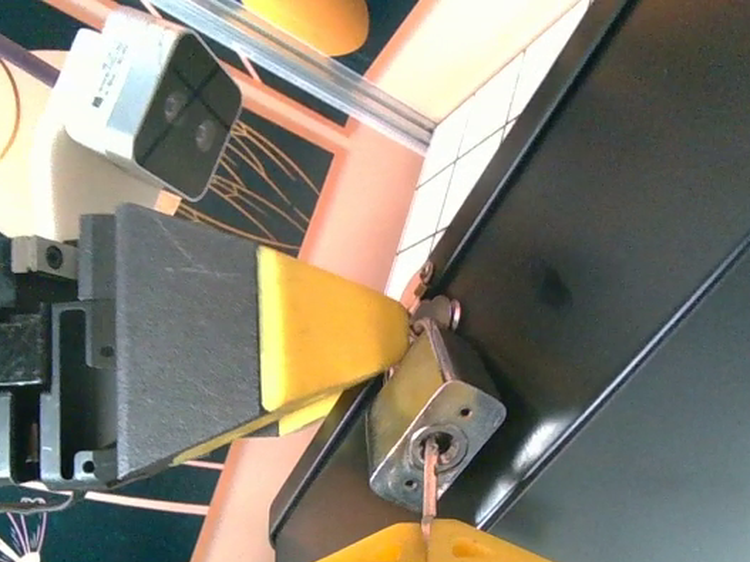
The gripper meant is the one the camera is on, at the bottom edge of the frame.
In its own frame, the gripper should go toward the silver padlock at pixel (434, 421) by 0.1in right and 0.2in up.
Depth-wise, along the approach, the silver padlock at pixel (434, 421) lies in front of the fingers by 1.2in.
